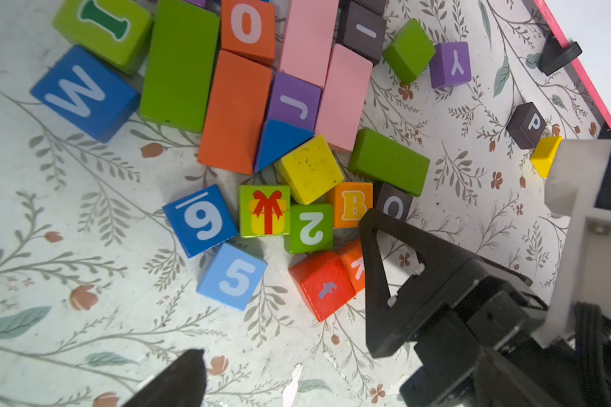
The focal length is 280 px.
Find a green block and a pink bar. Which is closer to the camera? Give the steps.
Green block: pixel (187, 26), depth ≈ 14.7 cm
Pink bar: pixel (348, 72), depth ≈ 18.9 cm
Comparison: 14.7 < 18.9
Closer: green block
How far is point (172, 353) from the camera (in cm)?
16.8
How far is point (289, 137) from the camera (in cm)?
16.0
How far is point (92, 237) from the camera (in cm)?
14.8
